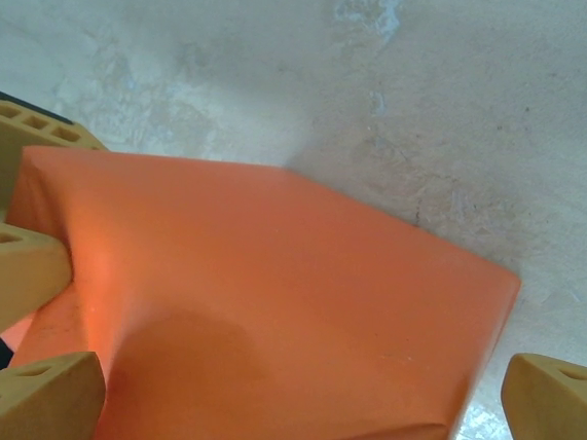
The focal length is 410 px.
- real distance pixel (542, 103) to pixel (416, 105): 5.7 cm.
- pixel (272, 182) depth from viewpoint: 20.3 cm.
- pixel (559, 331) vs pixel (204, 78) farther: Pixel (204, 78).
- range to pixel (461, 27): 19.6 cm.
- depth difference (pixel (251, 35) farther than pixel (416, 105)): 5.7 cm.
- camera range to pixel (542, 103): 17.8 cm.
